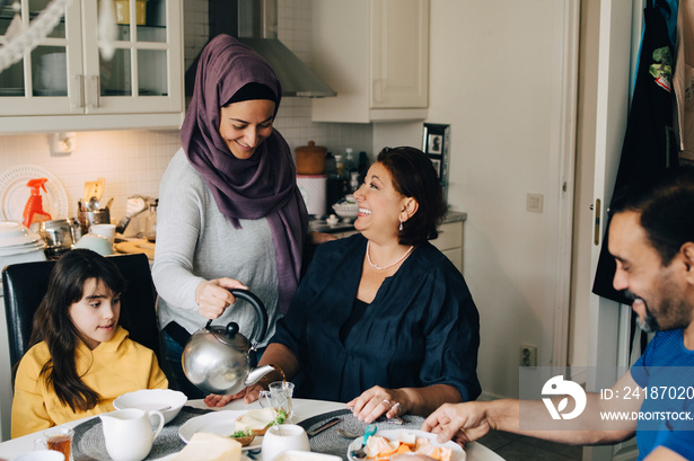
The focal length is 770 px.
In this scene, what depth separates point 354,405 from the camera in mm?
1610

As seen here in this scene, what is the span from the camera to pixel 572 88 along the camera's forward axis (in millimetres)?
3374

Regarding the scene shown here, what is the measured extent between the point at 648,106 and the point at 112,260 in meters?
1.75

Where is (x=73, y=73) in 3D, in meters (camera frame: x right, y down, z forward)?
(-0.95, -0.55, 2.69)

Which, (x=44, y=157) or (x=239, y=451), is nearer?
(x=239, y=451)

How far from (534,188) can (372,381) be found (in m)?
1.88

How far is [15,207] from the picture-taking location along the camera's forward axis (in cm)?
295

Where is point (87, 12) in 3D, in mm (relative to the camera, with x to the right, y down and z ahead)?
(-909, -763, 2703)

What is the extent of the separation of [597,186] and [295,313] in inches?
43.9

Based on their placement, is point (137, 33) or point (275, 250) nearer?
point (275, 250)

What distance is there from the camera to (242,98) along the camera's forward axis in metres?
1.98

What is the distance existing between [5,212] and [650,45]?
7.77 feet

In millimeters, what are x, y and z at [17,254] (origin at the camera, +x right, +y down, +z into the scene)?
(-1101, 79, 2573)

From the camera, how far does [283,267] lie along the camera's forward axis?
7.20 feet

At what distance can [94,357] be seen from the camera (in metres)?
1.94

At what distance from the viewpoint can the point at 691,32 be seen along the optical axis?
2668 mm

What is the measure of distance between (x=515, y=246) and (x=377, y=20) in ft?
4.07

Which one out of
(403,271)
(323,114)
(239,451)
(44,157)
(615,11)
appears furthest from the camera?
(323,114)

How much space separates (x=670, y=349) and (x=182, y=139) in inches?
52.2

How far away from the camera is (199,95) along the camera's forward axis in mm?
2104

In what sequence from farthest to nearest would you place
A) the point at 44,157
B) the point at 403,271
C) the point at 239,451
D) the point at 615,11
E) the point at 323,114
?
the point at 323,114
the point at 44,157
the point at 615,11
the point at 403,271
the point at 239,451

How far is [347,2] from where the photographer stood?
3678 mm

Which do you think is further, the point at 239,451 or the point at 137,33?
the point at 137,33
